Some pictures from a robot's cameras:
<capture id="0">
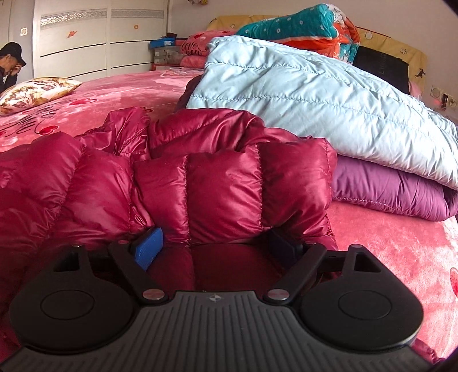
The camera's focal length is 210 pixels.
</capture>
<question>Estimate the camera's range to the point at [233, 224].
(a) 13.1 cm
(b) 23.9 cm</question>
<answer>a</answer>
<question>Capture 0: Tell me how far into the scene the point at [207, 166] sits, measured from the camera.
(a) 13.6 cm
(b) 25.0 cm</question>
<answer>a</answer>
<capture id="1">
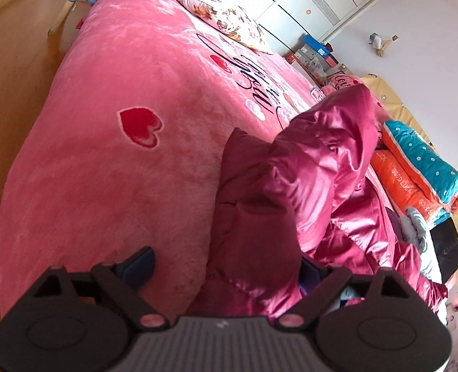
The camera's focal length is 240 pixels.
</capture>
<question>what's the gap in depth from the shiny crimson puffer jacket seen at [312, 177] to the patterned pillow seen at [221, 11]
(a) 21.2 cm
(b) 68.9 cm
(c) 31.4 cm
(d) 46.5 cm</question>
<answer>c</answer>
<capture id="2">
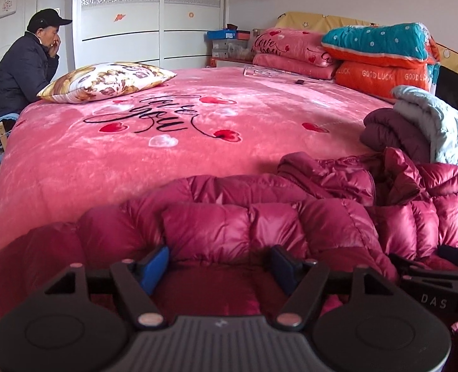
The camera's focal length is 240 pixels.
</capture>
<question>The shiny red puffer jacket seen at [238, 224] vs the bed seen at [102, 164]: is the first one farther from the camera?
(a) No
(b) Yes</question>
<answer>a</answer>
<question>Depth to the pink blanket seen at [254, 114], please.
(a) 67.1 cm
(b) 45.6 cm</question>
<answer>b</answer>
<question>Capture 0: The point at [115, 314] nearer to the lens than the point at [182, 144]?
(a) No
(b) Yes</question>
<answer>b</answer>
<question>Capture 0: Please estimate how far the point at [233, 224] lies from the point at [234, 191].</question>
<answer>2.1 cm</answer>
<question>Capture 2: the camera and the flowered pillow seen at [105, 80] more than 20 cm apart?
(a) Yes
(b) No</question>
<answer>a</answer>
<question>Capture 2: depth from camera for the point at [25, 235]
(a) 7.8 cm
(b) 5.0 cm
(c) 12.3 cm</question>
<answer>c</answer>
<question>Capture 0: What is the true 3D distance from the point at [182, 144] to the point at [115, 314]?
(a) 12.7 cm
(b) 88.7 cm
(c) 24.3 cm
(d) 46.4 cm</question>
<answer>a</answer>
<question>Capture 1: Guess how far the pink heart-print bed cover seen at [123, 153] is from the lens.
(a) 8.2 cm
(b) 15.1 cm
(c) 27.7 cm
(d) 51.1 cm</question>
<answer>b</answer>
